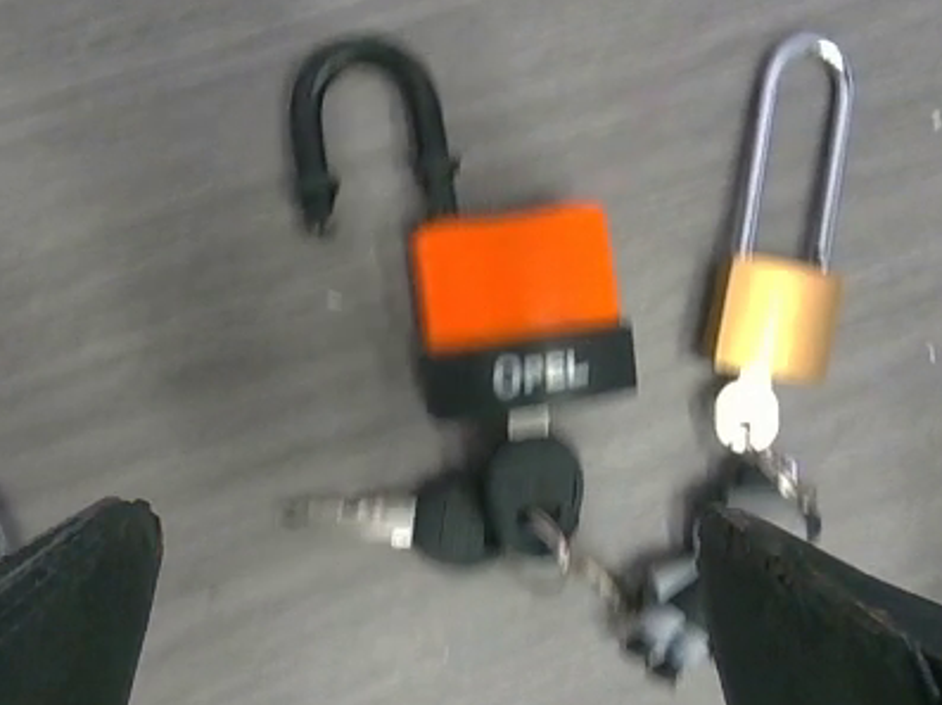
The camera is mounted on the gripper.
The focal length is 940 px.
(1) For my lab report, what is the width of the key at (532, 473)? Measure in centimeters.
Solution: It's about 2.3 cm across.
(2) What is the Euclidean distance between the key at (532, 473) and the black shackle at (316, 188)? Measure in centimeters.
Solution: I get 7.8 cm.
